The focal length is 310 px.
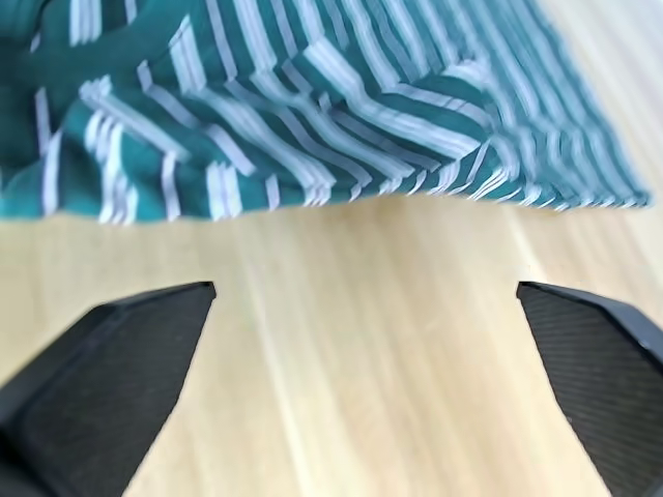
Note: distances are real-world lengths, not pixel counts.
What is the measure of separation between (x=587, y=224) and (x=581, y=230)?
13 millimetres

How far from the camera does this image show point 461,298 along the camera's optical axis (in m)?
0.183

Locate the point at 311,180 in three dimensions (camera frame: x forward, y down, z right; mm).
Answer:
(154, -42, -12)

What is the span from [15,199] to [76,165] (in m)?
0.023

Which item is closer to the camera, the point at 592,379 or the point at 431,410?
the point at 592,379

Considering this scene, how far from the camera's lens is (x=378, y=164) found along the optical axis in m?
0.176

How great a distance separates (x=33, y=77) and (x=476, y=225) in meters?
0.236

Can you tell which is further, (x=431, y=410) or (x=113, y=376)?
(x=431, y=410)

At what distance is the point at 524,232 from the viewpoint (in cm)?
22.3

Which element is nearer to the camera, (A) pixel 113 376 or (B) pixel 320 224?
(A) pixel 113 376

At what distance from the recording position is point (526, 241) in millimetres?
221

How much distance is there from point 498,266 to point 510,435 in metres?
0.097

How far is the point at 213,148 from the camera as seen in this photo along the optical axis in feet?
0.472

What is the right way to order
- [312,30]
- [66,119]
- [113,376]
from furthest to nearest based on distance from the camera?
1. [312,30]
2. [66,119]
3. [113,376]

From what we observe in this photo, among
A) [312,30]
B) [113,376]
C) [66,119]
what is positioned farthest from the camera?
[312,30]

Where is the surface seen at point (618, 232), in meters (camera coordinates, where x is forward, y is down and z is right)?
(0.272, -0.030, 0.245)

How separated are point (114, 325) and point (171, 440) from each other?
7.3 centimetres

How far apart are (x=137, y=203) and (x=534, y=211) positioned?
0.826 feet

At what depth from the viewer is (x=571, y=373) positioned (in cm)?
7.5

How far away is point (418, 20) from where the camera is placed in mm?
245

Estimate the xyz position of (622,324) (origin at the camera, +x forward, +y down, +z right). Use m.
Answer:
(0.061, 0.011, 0.056)

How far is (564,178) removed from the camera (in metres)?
0.260

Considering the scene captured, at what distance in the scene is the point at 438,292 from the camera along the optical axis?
0.178m
